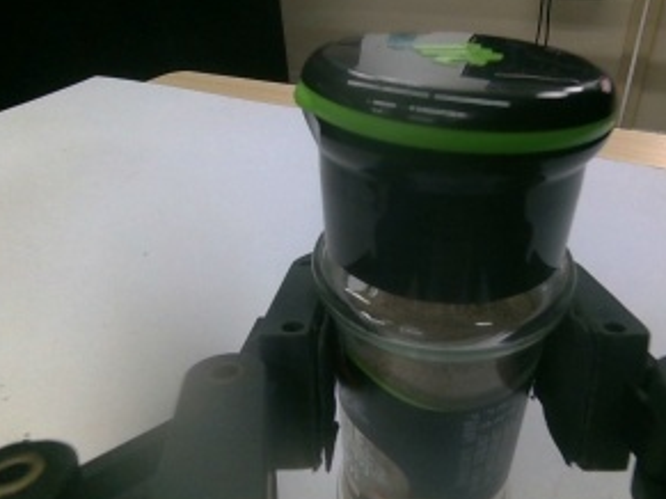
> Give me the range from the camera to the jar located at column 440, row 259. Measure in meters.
Roughly 0.056 metres.
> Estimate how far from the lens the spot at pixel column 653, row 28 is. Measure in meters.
Roughly 1.137 metres.
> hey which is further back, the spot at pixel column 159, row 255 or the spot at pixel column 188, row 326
The spot at pixel column 159, row 255.
